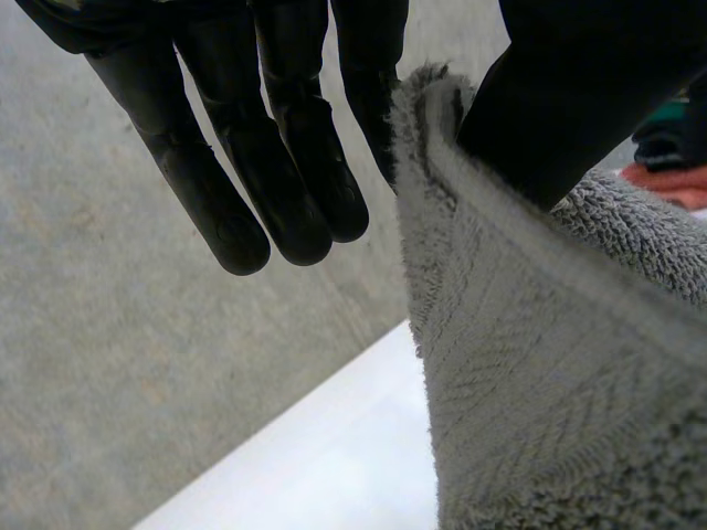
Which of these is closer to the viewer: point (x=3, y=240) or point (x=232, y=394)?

point (x=3, y=240)

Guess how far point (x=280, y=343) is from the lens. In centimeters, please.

70.5

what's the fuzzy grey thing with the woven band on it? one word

Towel

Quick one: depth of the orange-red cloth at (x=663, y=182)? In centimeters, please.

61.8

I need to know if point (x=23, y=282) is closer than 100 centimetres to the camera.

Yes

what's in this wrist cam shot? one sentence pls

A black robotic hand is holding a grey towel near a white surface, with a grey floor below and some orange-red fabric at the right edge.

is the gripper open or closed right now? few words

Partly closed, pinching fabric

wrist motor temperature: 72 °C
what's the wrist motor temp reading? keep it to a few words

72 °C

